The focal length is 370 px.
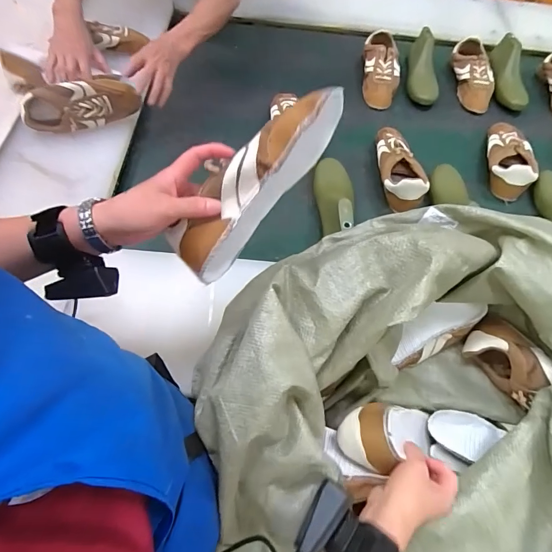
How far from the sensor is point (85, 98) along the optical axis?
74.1 cm

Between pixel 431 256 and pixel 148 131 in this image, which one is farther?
pixel 148 131

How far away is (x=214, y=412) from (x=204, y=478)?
0.265 feet

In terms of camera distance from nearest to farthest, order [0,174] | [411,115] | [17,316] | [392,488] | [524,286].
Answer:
[17,316]
[392,488]
[524,286]
[0,174]
[411,115]

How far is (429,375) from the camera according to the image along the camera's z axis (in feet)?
1.93

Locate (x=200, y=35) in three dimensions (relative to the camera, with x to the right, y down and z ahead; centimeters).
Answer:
(-17.2, -55.0, 84.7)

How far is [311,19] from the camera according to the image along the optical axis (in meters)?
1.11

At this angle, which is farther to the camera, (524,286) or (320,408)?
(524,286)

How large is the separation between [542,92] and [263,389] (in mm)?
1248

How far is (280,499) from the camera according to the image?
0.40 meters

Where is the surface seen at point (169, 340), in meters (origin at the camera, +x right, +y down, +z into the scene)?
(-0.176, 0.107, 0.613)

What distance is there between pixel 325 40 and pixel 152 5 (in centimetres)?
52.6

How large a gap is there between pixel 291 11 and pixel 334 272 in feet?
3.35

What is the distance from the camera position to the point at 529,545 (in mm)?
420

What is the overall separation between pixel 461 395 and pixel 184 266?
0.50 meters

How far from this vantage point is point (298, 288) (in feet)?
1.50

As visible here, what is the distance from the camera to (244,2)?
42.71 inches

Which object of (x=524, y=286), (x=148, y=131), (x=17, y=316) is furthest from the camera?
(x=148, y=131)

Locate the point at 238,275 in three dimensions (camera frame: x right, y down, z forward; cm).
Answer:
(-6.7, -0.1, 66.7)

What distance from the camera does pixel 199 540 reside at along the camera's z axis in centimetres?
39.4

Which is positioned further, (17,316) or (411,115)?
(411,115)

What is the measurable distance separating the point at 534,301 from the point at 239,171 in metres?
0.41

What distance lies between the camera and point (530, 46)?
1.20m
